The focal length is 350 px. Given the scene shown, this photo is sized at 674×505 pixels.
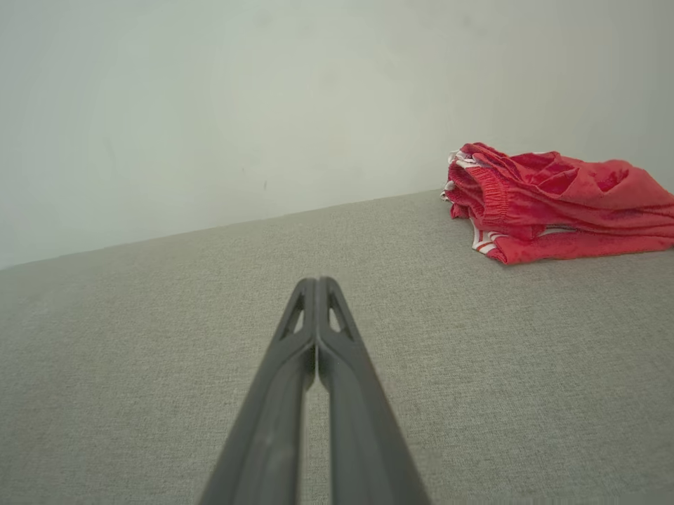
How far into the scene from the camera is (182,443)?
0.208 meters

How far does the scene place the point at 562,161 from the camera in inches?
11.39

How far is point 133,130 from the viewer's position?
631mm

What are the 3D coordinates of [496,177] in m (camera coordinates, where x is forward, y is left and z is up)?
(0.320, -0.143, 0.068)

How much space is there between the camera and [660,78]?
599 mm

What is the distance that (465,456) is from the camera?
0.182 meters

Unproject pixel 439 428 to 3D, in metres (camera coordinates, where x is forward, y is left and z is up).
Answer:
(0.195, -0.060, -0.103)

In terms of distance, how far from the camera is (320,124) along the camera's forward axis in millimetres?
629

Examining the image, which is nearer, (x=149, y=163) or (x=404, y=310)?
(x=404, y=310)

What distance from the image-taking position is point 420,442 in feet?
0.624

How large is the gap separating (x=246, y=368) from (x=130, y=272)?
0.249 metres

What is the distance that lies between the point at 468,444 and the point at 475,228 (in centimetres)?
22.7

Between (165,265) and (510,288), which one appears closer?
(510,288)

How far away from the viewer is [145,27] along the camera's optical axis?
1.839ft

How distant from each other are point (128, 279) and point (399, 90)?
1.676ft

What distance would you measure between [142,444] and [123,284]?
0.226m

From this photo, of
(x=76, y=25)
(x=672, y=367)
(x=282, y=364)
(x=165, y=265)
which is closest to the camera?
(x=282, y=364)

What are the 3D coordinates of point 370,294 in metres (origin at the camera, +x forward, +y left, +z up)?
(0.296, -0.028, -0.036)

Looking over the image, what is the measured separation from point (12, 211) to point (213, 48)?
55.6cm

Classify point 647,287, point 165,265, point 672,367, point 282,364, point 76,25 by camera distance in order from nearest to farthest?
point 282,364, point 672,367, point 647,287, point 165,265, point 76,25

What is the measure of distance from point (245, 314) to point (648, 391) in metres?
0.287

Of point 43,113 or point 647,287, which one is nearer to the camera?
point 647,287

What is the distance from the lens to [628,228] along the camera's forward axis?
0.302 meters
